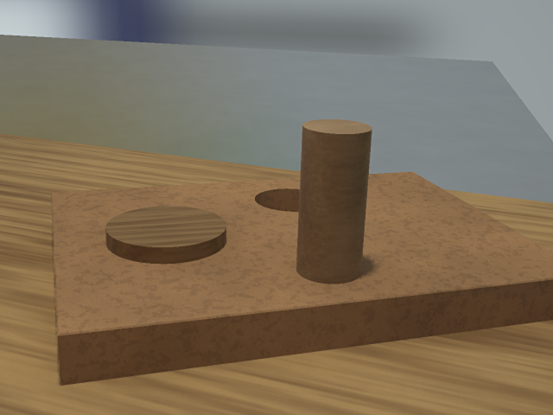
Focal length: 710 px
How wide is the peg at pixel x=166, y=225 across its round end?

4.7 cm.

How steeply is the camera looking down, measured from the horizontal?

19 degrees.

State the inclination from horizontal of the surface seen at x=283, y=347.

90 degrees.

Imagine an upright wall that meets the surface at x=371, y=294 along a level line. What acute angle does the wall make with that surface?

89 degrees.

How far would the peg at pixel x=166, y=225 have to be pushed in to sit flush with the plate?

0.7 cm.

